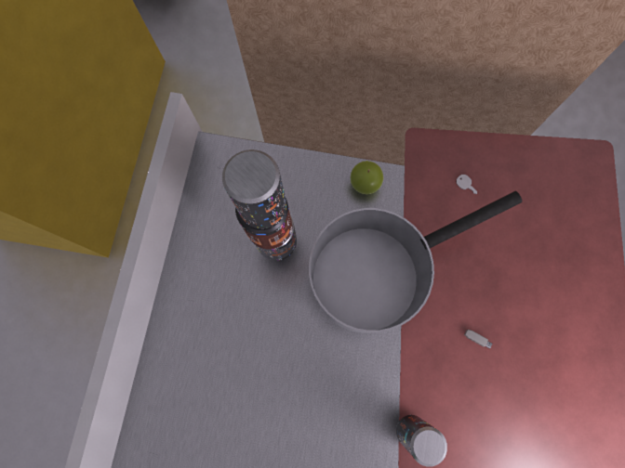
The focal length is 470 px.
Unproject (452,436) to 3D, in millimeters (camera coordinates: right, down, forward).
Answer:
(238, 345, 780)

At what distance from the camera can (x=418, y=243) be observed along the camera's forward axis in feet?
2.552

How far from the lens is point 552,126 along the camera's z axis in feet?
6.192

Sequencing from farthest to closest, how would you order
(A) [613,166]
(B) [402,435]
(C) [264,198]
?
(A) [613,166]
(B) [402,435]
(C) [264,198]

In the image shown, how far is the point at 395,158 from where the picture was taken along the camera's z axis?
164.3 cm

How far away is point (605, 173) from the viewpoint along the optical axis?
2.920 feet

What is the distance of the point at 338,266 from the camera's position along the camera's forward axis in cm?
85.0

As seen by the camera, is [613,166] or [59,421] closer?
[613,166]

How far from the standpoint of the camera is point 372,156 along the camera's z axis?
65.51 inches

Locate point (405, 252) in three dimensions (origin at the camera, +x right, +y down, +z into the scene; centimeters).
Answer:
(17.4, 3.3, 85.4)

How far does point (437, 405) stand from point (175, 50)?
1793 millimetres

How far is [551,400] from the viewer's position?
31.14 inches

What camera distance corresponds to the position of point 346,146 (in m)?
1.622

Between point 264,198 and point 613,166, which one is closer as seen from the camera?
point 264,198

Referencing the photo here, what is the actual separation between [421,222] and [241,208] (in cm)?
42.5

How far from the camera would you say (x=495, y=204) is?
0.735 metres

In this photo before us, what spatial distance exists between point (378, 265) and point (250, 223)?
1.022ft

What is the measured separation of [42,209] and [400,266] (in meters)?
1.054

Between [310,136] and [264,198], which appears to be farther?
[310,136]

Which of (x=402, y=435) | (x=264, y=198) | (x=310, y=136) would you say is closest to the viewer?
(x=264, y=198)

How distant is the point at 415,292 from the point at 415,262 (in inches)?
2.12

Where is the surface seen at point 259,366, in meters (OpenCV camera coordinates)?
(-0.090, 0.230, 0.815)

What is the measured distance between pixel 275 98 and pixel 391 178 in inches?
25.14
